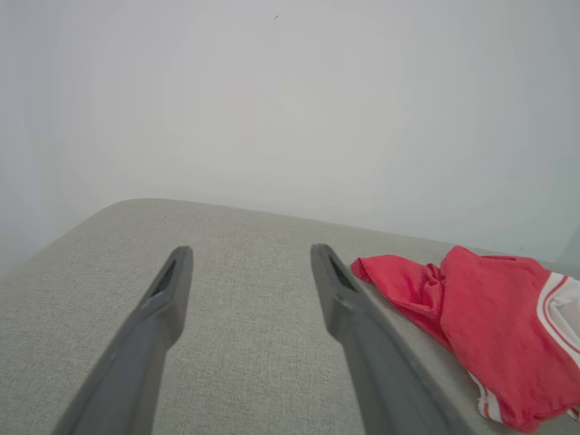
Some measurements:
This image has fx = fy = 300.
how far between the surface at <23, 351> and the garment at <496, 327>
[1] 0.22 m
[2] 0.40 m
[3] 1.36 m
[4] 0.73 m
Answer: [2]
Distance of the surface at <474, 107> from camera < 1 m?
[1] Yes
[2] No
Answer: [1]
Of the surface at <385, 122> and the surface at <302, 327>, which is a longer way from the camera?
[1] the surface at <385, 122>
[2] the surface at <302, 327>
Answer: [1]
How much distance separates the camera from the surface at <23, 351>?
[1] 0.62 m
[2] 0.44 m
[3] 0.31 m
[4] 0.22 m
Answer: [4]
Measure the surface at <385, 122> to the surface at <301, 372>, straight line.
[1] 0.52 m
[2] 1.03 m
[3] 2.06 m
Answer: [1]
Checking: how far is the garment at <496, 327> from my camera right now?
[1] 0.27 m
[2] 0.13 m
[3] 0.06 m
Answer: [1]
